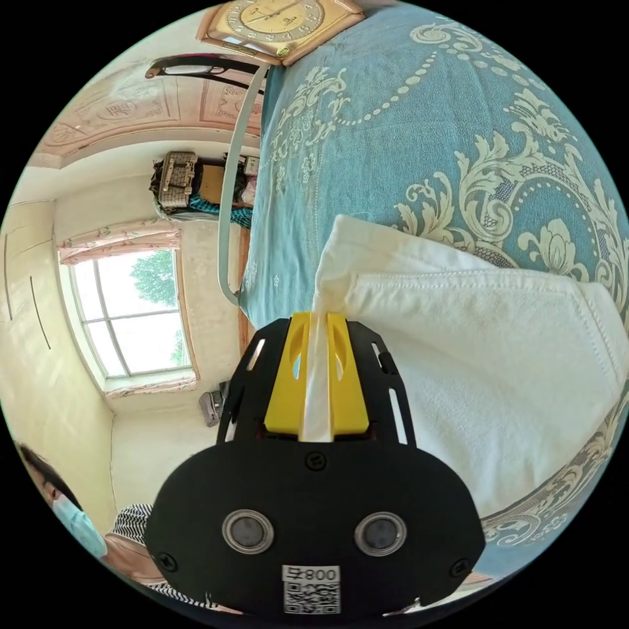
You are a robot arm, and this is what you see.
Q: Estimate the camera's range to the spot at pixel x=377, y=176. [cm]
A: It's roughly 15.3 cm from the lens.
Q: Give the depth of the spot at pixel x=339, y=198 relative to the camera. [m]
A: The camera is 0.205 m from the spot at pixel x=339, y=198.
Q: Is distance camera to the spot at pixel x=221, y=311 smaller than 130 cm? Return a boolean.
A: False
